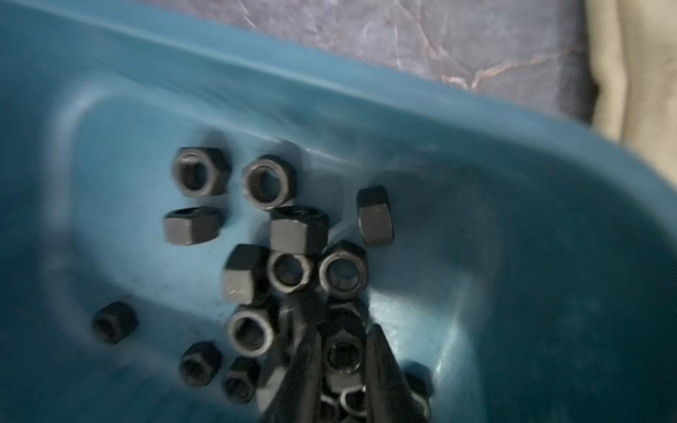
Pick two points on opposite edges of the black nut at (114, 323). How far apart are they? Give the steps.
Real size ≈ 1.9 cm
Edge pixels: (103, 307), (124, 337)
Apparent size = sqrt((124 - 103)^2 + (337 - 307)^2) = 37 px
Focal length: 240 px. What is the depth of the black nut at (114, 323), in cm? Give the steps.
Distance = focal length * real size / apparent size = 240 * 1.9 / 37 = 12.3 cm
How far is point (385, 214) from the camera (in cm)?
8.8
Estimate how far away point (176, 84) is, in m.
0.099
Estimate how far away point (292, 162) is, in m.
0.106
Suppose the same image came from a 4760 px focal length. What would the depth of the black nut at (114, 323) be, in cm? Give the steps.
Distance = focal length * real size / apparent size = 4760 * 1.9 / 37 = 244.4 cm
